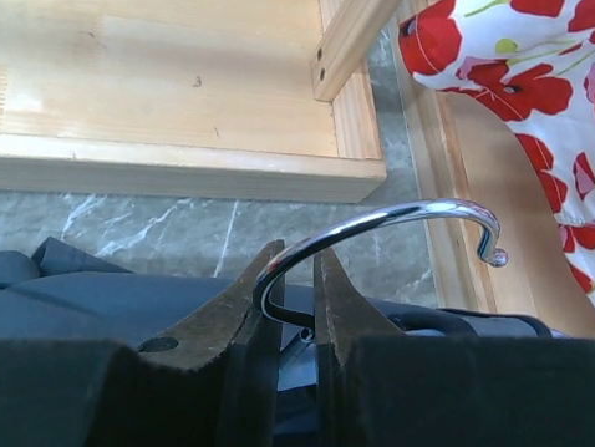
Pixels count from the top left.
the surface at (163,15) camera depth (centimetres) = 41.3
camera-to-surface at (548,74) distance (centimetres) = 25.6
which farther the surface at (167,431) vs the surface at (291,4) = surface at (291,4)
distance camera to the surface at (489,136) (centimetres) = 47.5
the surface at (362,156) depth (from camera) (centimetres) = 37.9
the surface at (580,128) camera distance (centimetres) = 27.3
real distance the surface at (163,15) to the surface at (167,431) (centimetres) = 42.6
